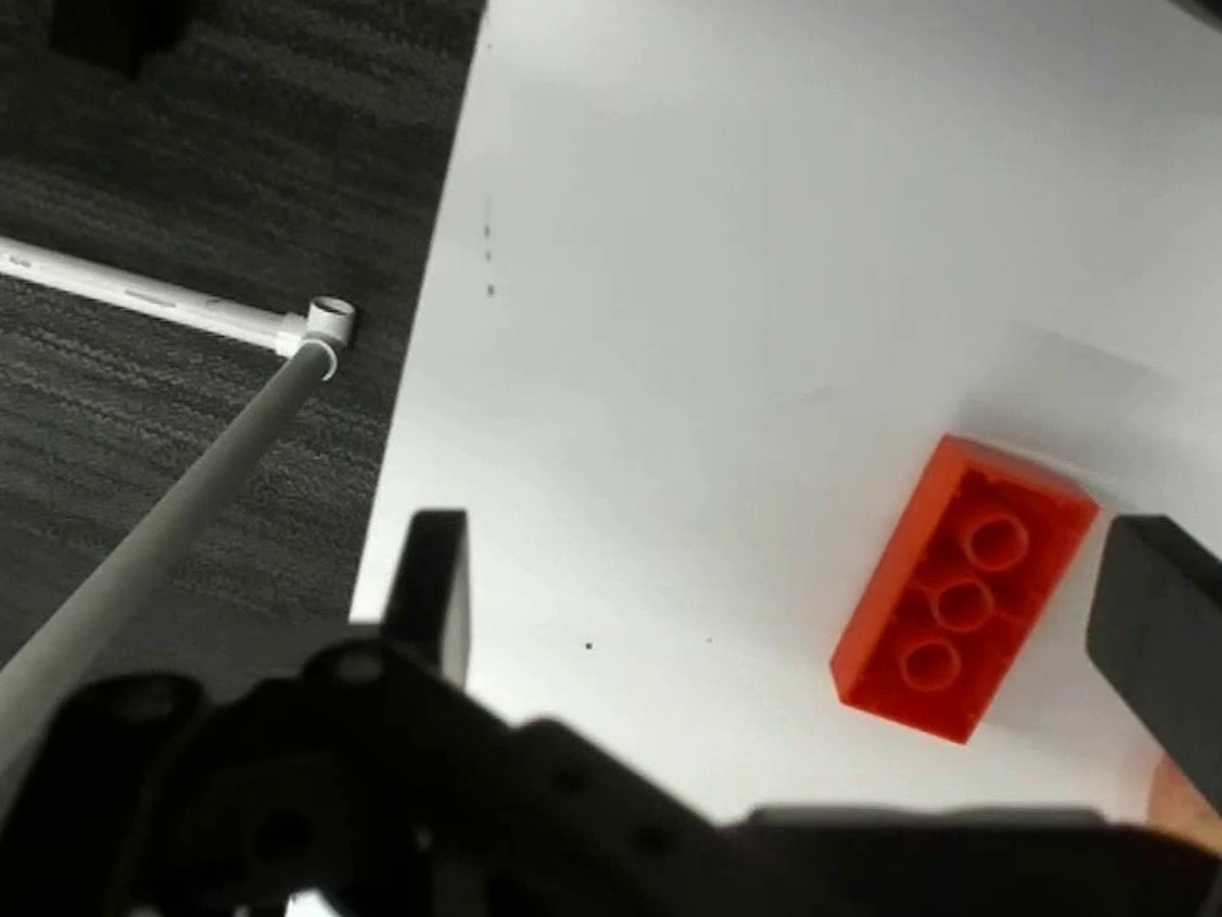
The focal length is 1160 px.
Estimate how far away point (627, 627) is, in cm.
29.3
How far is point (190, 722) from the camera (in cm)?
10.4
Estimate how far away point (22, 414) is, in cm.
117.8
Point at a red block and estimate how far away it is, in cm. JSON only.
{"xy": [993, 526], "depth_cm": 25.8}
